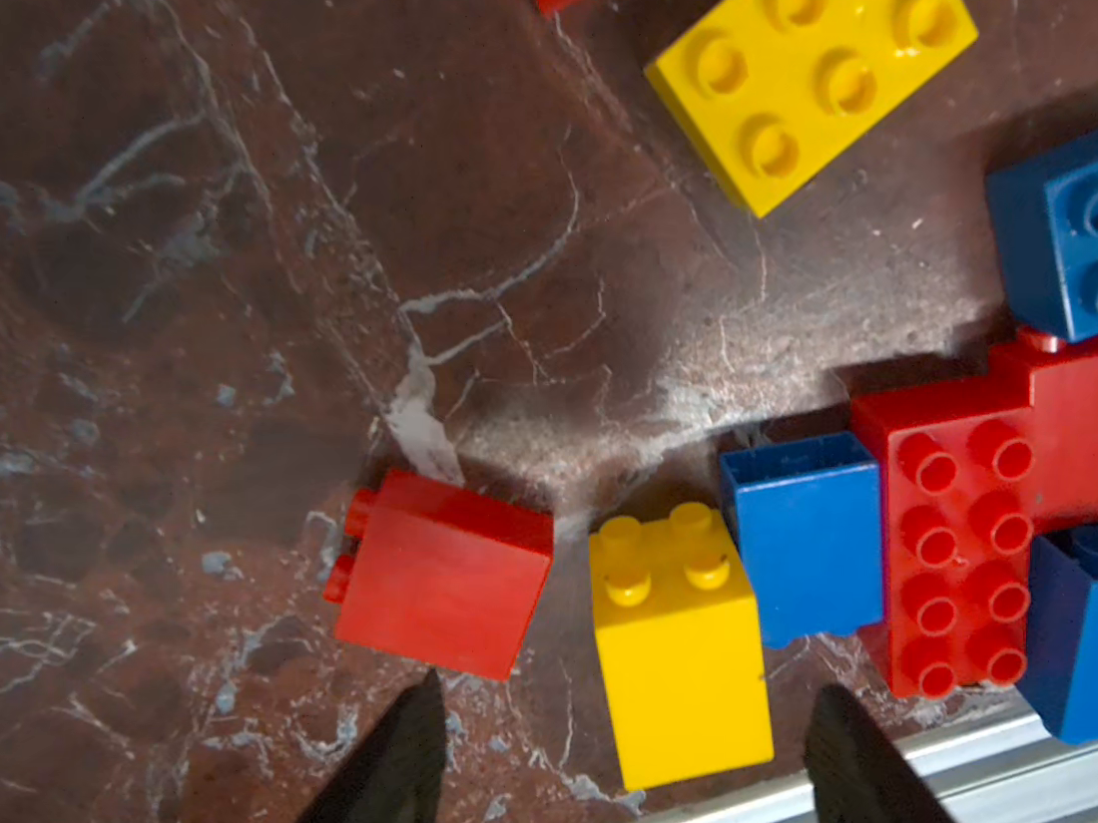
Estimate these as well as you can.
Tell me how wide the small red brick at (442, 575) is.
Roughly 4.1 cm

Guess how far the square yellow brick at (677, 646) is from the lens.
Roughly 13.0 cm

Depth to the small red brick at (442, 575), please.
Roughly 14.0 cm

